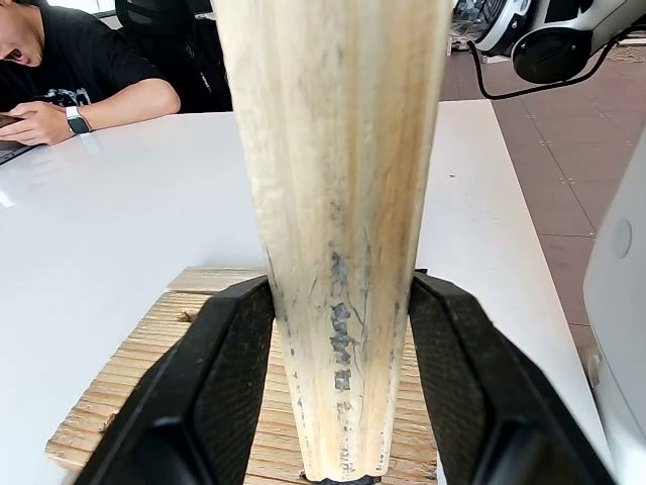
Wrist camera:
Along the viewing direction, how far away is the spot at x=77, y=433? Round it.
The spot at x=77, y=433 sits about 19 centimeters away.

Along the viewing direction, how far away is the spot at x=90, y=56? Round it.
The spot at x=90, y=56 sits about 74 centimeters away.

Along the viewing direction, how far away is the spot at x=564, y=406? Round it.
The spot at x=564, y=406 sits about 5 centimeters away.

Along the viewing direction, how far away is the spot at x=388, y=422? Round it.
The spot at x=388, y=422 sits about 12 centimeters away.

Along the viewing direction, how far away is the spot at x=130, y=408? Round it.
The spot at x=130, y=408 sits about 5 centimeters away.

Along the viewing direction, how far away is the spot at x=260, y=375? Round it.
The spot at x=260, y=375 sits about 8 centimeters away.

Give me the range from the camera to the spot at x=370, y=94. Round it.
About 6 centimeters from the camera.

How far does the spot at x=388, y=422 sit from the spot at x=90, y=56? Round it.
Estimated: 104 centimeters.

